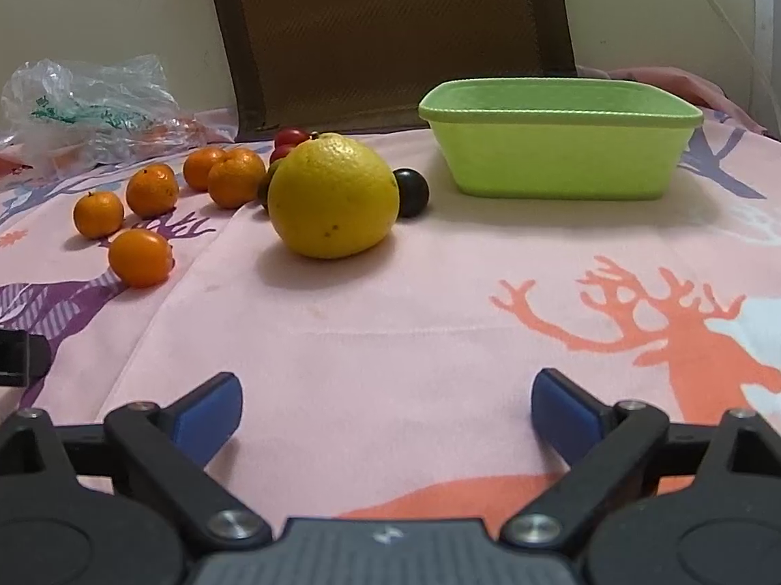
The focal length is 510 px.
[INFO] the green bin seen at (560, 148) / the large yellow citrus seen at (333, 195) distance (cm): 12.8
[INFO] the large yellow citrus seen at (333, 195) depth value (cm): 22.5
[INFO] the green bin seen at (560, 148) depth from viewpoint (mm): 262
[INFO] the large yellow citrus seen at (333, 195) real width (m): 0.061
